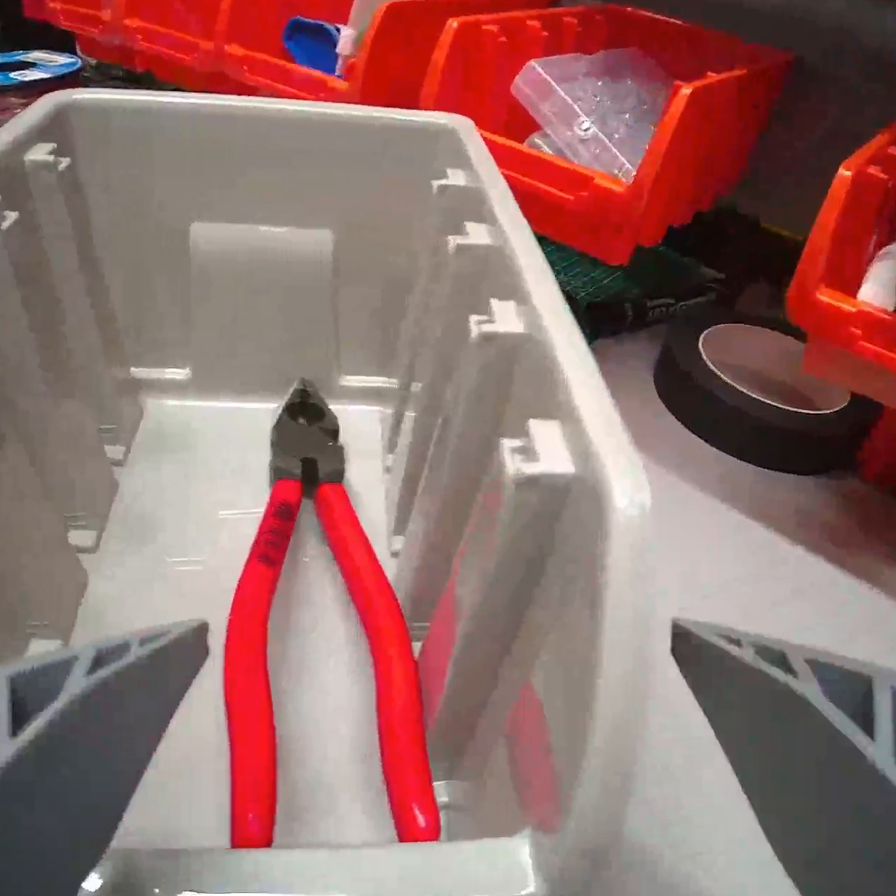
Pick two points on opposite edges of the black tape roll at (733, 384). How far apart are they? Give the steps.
Actual span ≈ 10.4 cm
Edge pixels: (664, 341), (864, 440)
Apparent span = sqrt((864 - 664)^2 + (440 - 341)^2) = 223 px
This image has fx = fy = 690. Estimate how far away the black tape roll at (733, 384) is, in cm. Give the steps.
Depth = focal length * actual span / apparent span = 690 * 10.4 / 223 = 32.2 cm
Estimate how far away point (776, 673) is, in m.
0.083
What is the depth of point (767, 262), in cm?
42.6
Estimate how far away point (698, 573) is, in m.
0.259
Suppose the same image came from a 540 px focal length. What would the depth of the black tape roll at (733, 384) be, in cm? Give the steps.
Depth = focal length * actual span / apparent span = 540 * 10.4 / 223 = 25.2 cm
